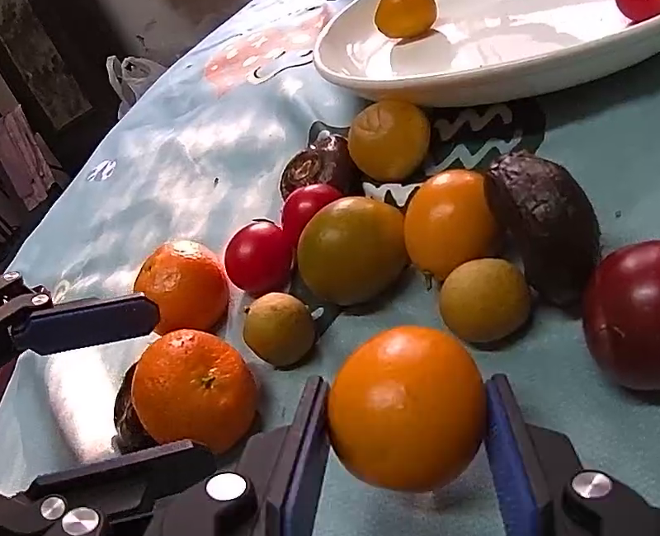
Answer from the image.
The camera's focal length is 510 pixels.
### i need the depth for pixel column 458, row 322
roughly 5.7 in

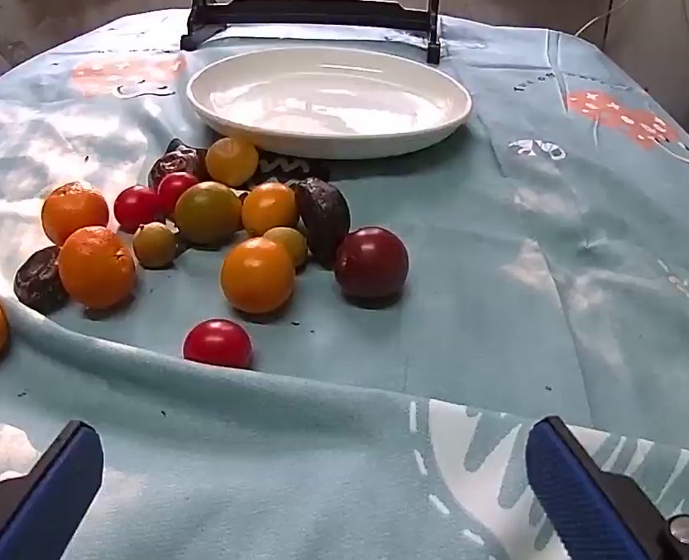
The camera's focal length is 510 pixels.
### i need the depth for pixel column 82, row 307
roughly 10.2 in

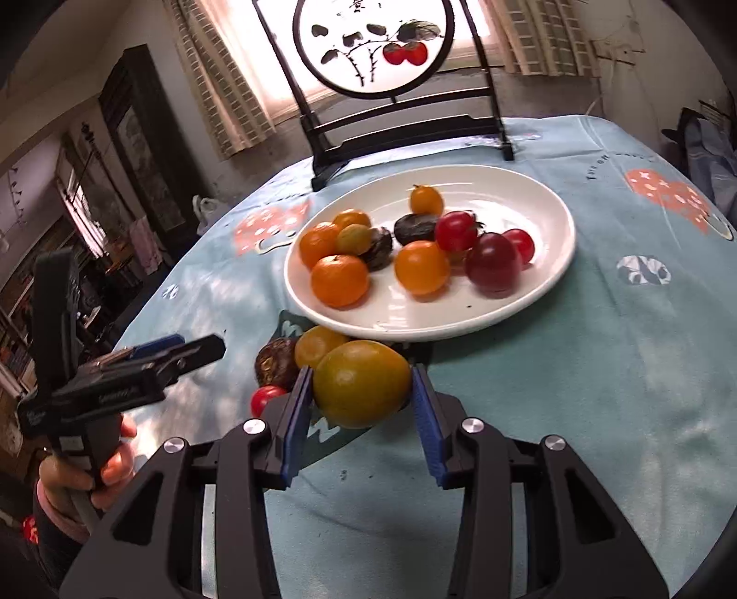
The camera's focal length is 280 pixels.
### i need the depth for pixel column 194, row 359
roughly 6.0 in

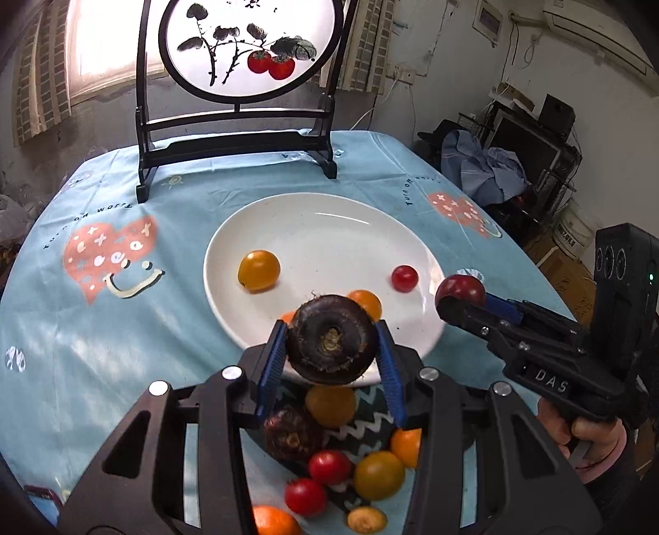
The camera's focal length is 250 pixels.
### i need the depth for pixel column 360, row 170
roughly 19.3 in

